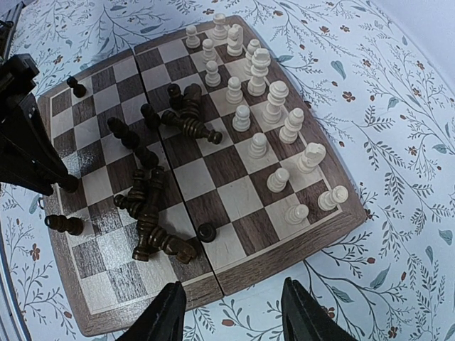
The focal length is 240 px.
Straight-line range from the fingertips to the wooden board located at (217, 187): 11.4 centimeters.
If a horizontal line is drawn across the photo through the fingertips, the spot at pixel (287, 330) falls below it.
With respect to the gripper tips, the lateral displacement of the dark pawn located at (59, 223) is 13.7 centimeters left.
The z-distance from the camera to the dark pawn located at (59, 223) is 15.9 centimeters.
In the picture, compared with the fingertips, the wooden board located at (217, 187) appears higher.
